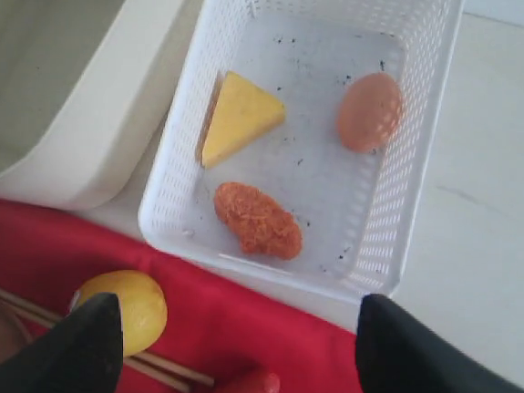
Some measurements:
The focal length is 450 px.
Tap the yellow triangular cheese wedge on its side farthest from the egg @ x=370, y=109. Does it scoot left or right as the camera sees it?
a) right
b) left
a
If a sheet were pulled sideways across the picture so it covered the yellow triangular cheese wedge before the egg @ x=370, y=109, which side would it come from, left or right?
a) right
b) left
b
